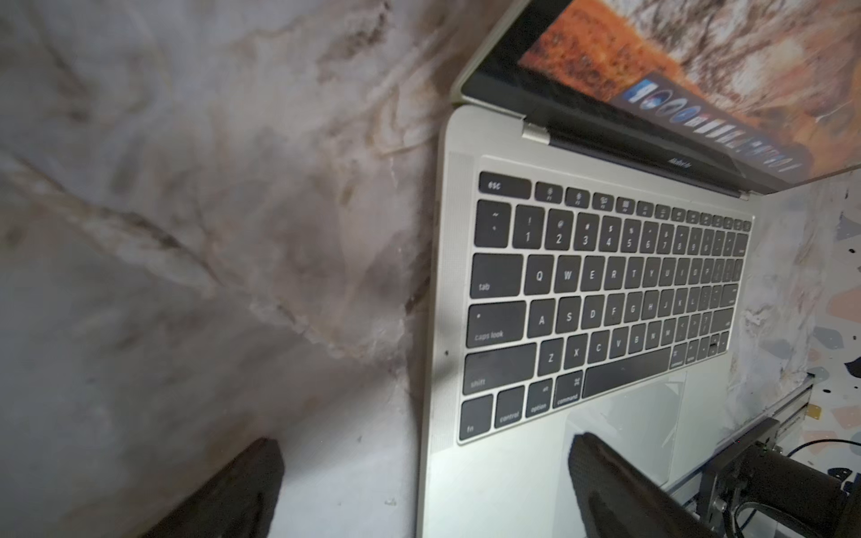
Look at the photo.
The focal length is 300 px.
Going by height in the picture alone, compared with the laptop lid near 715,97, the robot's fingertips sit lower.
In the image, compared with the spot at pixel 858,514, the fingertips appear higher.
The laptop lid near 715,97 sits 15 centimetres from the gripper's fingertips.
